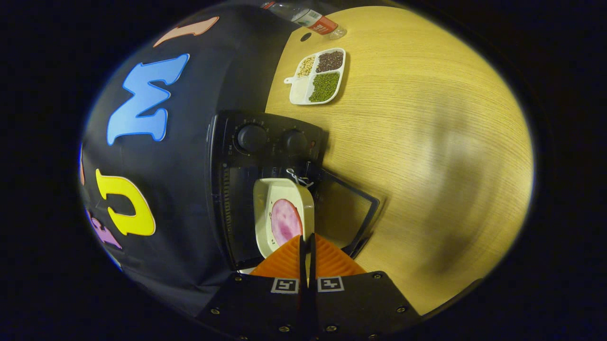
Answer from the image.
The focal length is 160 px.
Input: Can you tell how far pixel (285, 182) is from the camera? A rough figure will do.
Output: 0.18 metres
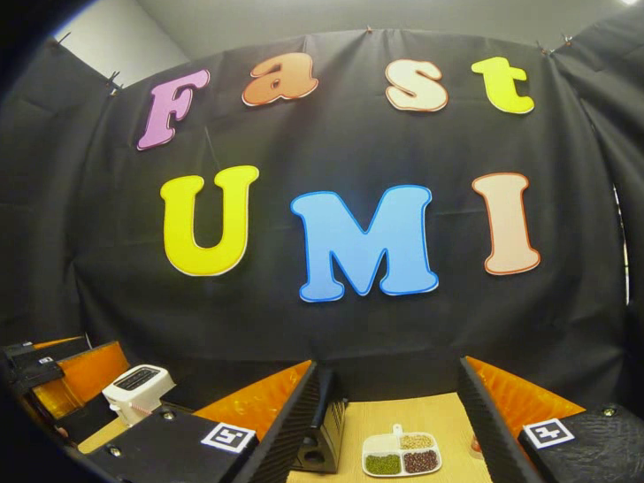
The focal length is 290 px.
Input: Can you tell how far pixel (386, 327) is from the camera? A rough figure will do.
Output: 0.68 metres
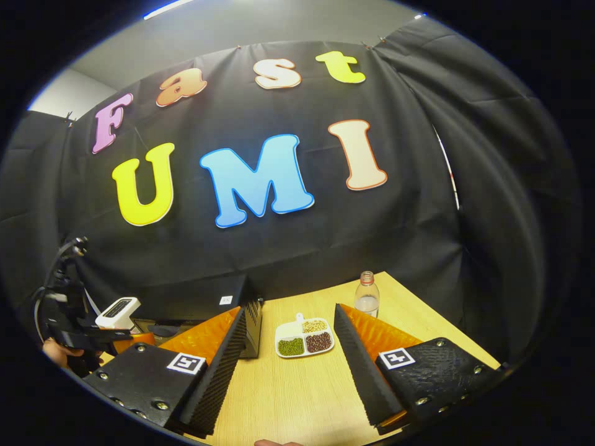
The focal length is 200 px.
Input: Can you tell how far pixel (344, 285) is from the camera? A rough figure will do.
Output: 0.73 metres
